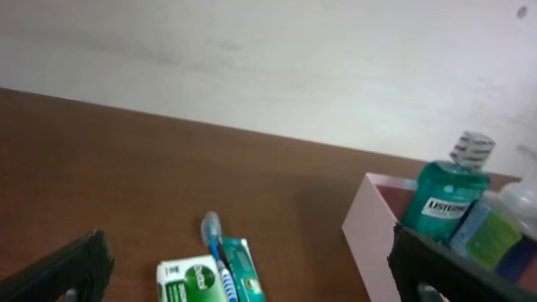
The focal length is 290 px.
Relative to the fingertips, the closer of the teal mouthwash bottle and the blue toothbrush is the blue toothbrush.
